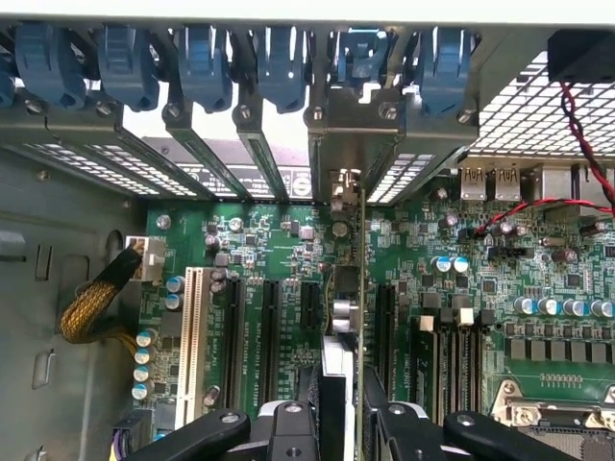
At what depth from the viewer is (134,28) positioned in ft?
0.305

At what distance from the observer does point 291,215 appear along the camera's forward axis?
21.6 centimetres

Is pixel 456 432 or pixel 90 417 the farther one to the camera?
pixel 90 417

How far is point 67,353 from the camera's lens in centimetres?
16.4

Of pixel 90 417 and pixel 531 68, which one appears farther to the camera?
pixel 90 417

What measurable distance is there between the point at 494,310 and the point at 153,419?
195 mm

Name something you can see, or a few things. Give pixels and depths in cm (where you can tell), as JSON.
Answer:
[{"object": "motherboard", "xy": [538, 289], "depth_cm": 20.6}, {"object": "gpu", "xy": [351, 289]}]

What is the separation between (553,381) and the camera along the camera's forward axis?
20.1 cm

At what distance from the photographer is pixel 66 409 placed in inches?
6.49

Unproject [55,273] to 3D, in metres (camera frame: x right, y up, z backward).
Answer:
(-0.105, -0.016, -0.156)

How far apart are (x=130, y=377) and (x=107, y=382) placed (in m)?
0.021

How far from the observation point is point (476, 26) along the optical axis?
6.7cm

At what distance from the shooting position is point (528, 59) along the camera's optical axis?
0.309ft

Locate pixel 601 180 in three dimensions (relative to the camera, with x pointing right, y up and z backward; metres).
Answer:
(0.078, 0.015, -0.099)

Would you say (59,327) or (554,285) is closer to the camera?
(59,327)

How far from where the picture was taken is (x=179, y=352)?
0.209 meters

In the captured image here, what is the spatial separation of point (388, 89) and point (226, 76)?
0.044 meters

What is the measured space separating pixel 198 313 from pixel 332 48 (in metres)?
0.150
